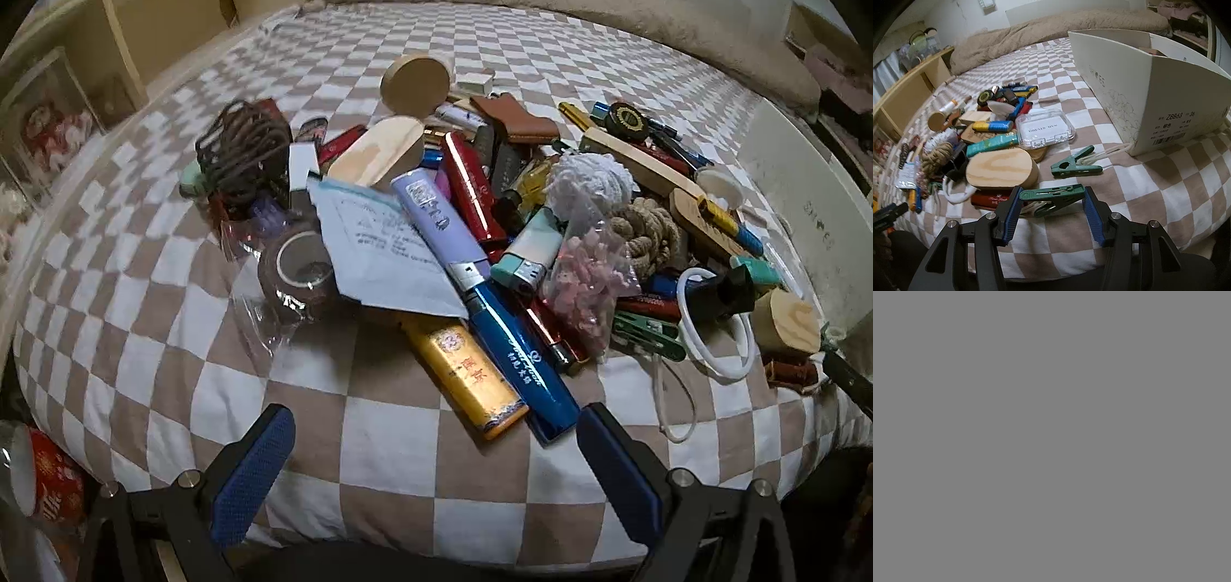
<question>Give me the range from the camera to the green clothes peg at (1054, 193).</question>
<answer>roughly 4.2 in</answer>
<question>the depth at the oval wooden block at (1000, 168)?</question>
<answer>roughly 5.5 in</answer>
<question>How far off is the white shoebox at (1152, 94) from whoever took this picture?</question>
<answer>roughly 3.1 in</answer>
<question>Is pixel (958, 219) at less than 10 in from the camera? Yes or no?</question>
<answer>yes</answer>
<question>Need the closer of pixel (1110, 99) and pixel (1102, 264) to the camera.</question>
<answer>pixel (1102, 264)</answer>
